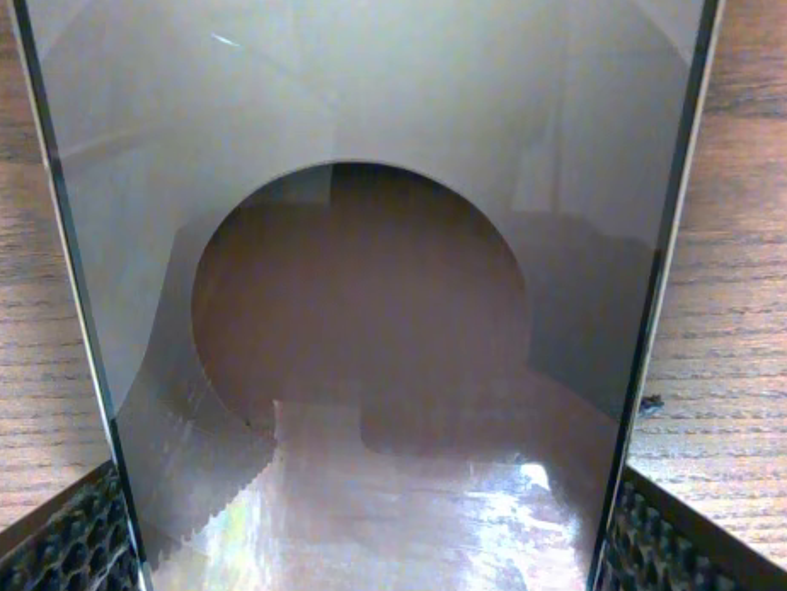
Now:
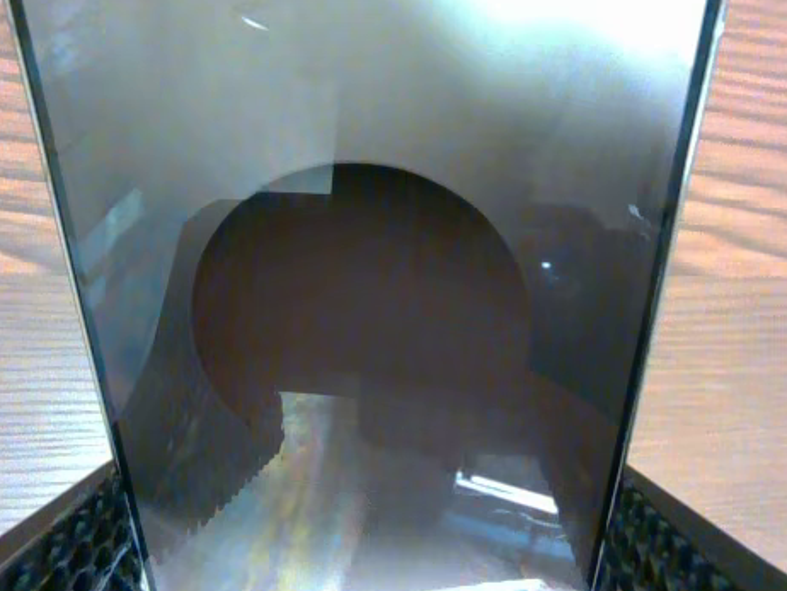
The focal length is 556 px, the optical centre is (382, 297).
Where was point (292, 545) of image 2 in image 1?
moved
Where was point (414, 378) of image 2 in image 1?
moved
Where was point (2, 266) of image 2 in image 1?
out of view
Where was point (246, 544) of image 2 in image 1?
moved
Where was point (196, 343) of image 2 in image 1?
moved
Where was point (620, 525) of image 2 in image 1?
on the gripper
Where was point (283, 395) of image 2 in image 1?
moved
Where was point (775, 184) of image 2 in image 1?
out of view
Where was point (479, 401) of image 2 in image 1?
moved
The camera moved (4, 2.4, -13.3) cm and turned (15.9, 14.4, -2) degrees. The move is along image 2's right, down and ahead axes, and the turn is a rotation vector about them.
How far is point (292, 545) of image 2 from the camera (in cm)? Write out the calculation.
Same point in image 1: it moved, so can't triangulate
Estimated depth ≈ 8.9 cm
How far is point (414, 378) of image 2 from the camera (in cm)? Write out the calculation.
Same point in image 1: it moved, so can't triangulate
Estimated depth ≈ 8.0 cm
